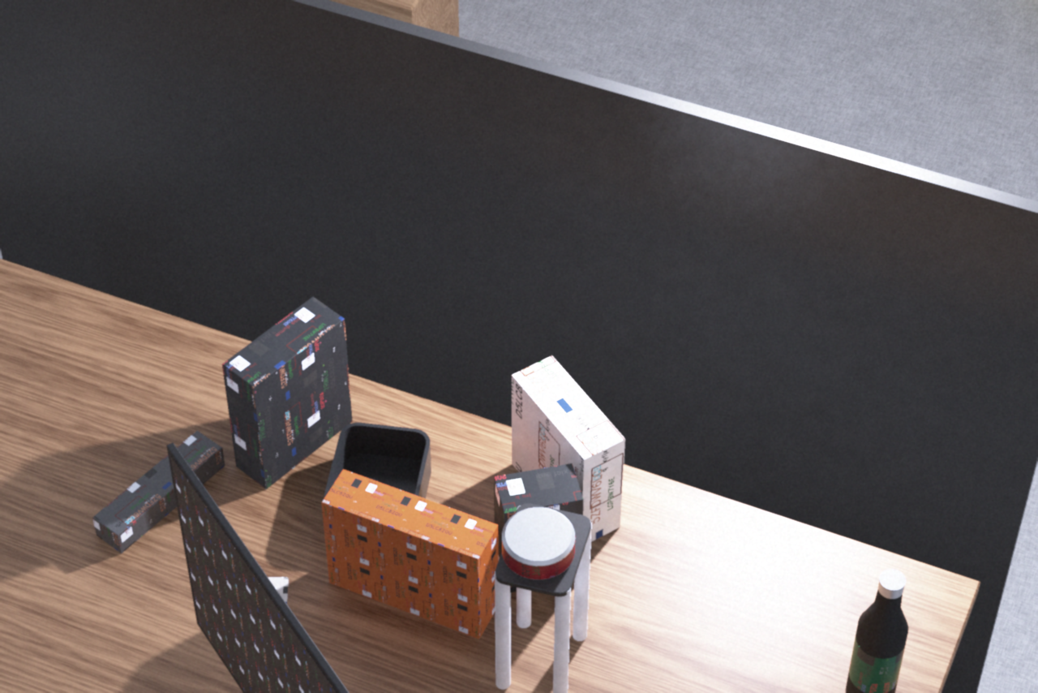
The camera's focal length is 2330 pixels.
Q1. Camera-to-bottle at (880, 639) range? Roughly is fine.
A1. about 2.7 m

Q2. What's the depth of the box at (410, 553) in this frame? Roughly is fine.
A2. about 2.8 m

Q3. what's the real distance the bottle at (880, 639) to the box at (410, 553)
Roughly is fine.
A3. about 0.6 m

